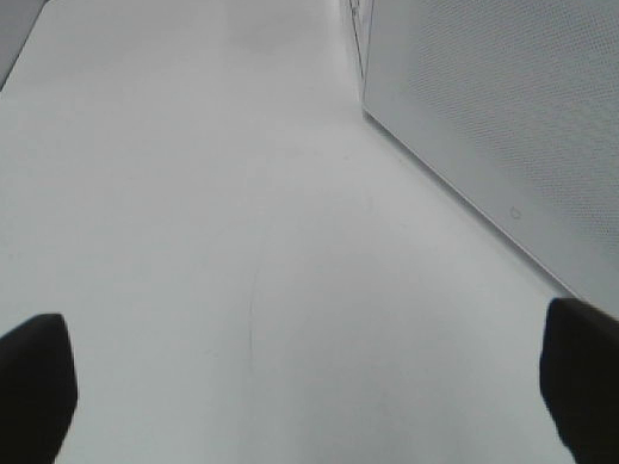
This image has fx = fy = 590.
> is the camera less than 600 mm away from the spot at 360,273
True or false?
True
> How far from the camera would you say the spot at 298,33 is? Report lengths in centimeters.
Around 62.6 cm.
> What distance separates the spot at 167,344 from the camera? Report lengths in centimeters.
39.3 cm, roughly.
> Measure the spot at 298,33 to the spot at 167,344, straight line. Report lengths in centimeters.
That's roughly 37.9 cm.
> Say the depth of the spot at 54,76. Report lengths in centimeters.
Estimated at 57.8 cm.
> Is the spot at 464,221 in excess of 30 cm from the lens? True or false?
True
